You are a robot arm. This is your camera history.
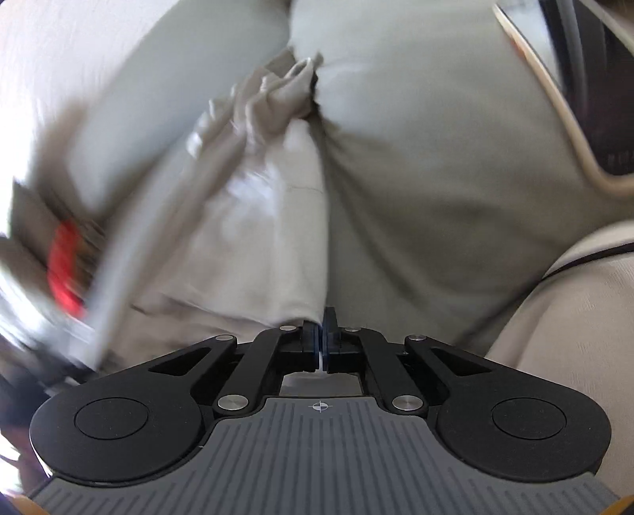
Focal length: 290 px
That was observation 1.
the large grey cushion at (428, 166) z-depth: 18cm
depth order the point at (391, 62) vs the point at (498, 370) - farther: the point at (391, 62)
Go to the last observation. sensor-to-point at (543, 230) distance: 13cm
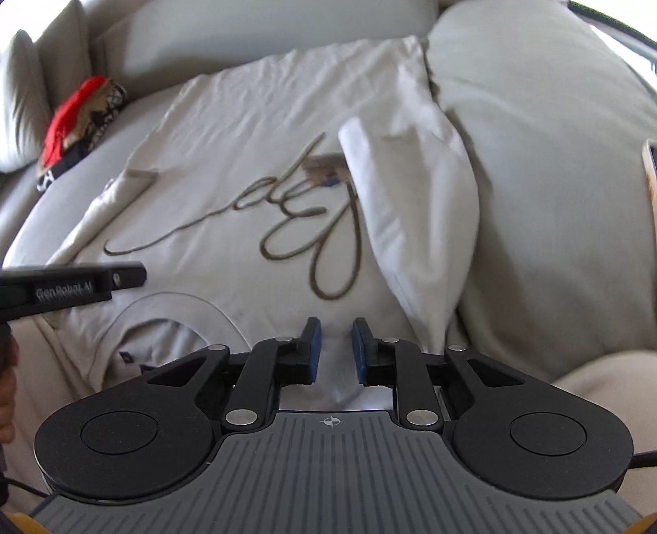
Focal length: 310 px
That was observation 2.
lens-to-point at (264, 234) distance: 20cm
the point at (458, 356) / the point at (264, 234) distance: 16cm
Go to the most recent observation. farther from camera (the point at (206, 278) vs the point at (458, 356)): the point at (206, 278)
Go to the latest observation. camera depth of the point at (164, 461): 4cm
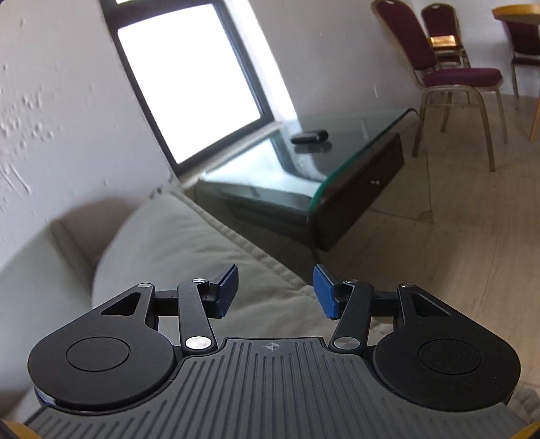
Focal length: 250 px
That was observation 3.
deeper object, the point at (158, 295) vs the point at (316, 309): the point at (316, 309)
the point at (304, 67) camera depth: 80cm
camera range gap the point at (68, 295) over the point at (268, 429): 33cm
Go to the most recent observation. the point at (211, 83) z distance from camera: 69cm
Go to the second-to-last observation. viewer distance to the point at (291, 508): 4cm
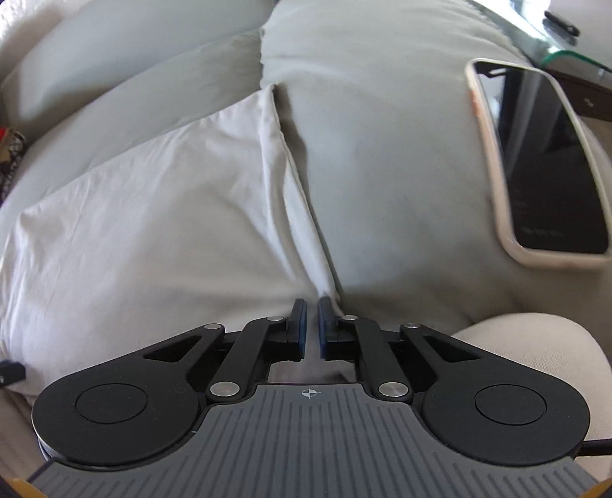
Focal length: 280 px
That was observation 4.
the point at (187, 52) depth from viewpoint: 39cm
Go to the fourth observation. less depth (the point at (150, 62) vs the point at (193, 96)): the point at (193, 96)
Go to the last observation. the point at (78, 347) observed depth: 13cm
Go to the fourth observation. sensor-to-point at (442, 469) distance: 3cm
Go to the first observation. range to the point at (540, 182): 13cm
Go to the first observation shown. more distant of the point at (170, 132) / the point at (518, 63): the point at (170, 132)
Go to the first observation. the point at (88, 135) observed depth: 52cm
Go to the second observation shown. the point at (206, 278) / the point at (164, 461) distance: 16cm
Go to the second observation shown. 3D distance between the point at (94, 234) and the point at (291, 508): 33cm
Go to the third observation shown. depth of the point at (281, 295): 22cm
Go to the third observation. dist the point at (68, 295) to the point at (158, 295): 49cm
